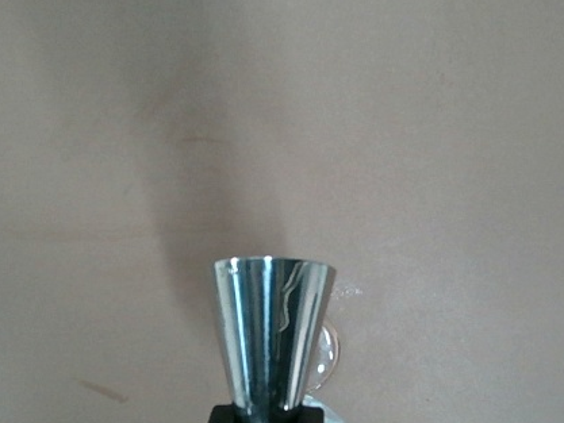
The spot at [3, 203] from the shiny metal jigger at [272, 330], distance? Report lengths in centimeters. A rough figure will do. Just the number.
28
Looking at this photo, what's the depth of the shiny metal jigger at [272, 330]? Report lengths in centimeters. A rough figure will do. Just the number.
14
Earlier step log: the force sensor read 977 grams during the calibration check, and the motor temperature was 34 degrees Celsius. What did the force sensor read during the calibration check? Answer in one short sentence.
The force sensor read 977 grams.
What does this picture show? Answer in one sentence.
It shows a shiny, tapered metal piece in front of a plain greyish-beige surface, with a clear rounded object partly hidden behind it.
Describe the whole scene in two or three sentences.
A shiny, silver, cone-shaped metal object stands at the bottom of the view, with its wider end toward the top and dark parts at its base. Behind it is a plain greyish-beige surface with a soft shadow and a few faint marks. A clear, rounded, shiny object is partly hidden just to the right of the metal piece.
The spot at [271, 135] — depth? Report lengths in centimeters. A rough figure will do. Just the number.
33
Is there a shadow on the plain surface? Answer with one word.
Yes
